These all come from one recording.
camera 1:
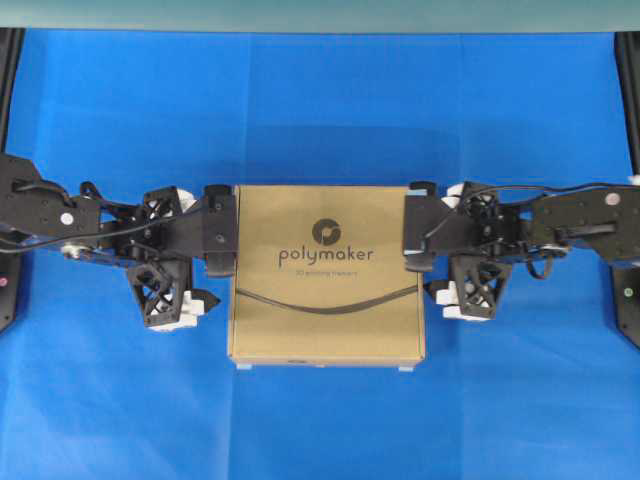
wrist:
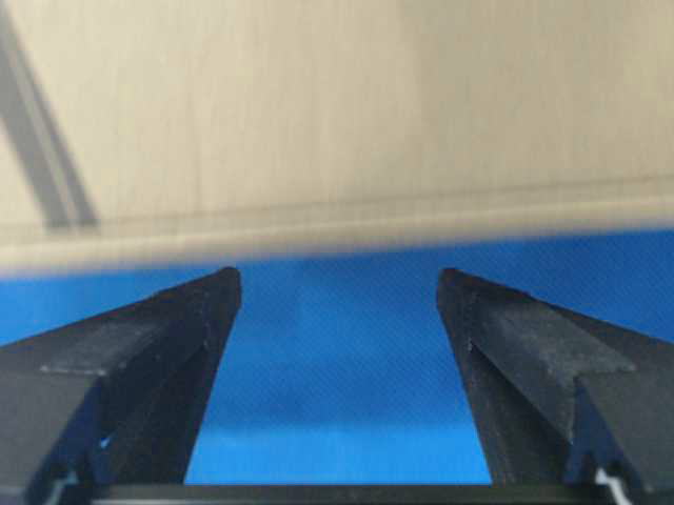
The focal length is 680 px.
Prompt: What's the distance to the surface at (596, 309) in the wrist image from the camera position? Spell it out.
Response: Nineteen centimetres.

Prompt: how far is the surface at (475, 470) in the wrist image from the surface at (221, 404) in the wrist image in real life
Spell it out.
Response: Eight centimetres.

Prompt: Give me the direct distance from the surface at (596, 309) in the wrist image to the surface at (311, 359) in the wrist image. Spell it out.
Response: Eight centimetres.

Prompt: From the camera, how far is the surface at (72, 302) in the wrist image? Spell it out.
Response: Eighteen centimetres.

